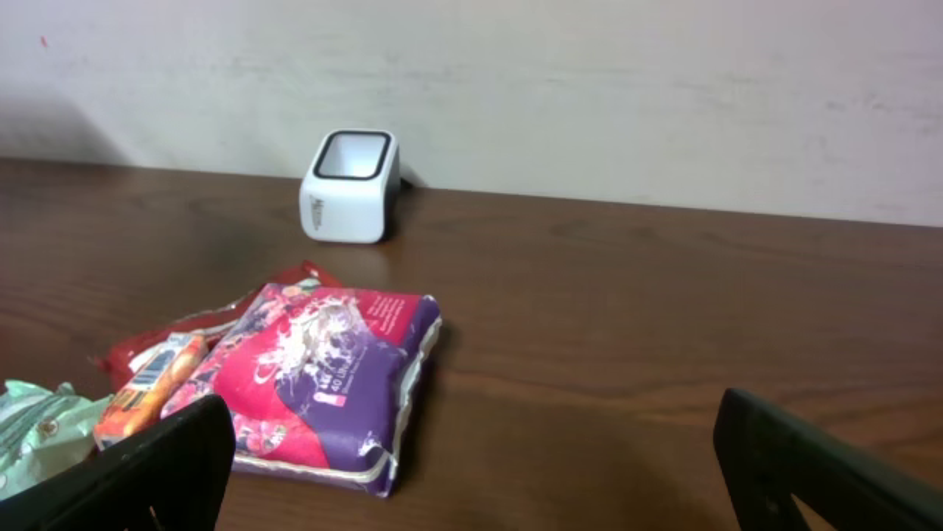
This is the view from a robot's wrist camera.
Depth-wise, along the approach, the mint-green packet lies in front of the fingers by 12 cm.
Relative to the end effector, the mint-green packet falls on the left.
